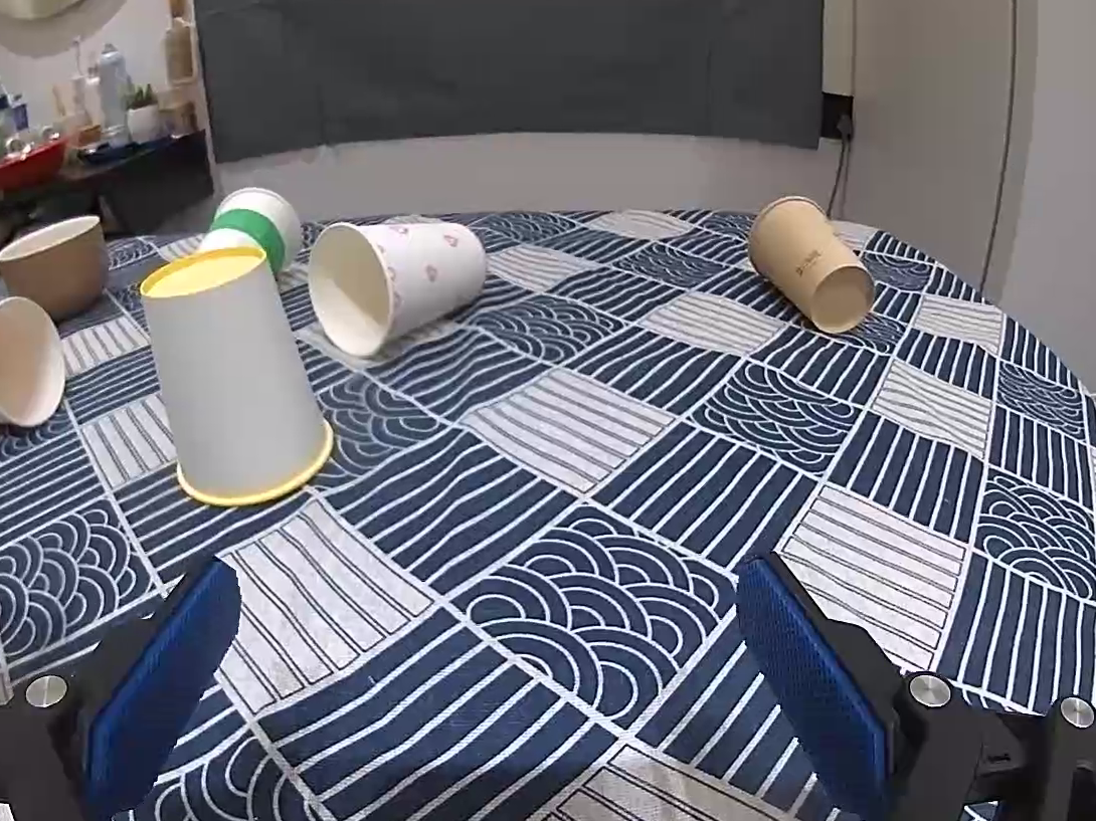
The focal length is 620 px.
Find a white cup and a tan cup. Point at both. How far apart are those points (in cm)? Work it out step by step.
White cup: at (378, 282), depth ~ 33.3 cm
Tan cup: at (796, 246), depth ~ 35.8 cm
Gap in the image plane ~ 26.4 cm
Depth gap = 35.8 - 33.3 = 2.5 cm
Total distance = sqrt(gap in the image plane**2 + depth gap**2) = sqrt(26.4**2 + 2.5**2) = 26.5 cm
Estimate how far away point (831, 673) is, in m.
0.07
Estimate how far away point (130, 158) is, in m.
0.88
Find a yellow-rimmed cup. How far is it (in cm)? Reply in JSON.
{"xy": [249, 428], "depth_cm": 23.3}
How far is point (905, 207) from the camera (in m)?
0.81
